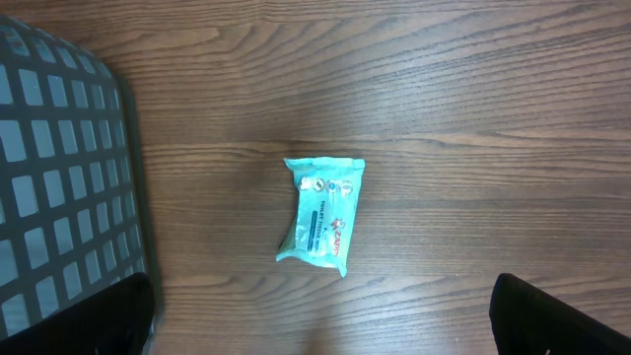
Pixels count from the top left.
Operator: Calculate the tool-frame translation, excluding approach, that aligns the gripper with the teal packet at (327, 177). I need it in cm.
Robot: 1 to the right, then 8 down
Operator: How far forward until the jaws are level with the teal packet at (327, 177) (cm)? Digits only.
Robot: 24
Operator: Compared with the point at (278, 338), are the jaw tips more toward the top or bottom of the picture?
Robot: top
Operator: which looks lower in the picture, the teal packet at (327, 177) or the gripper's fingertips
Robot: the gripper's fingertips
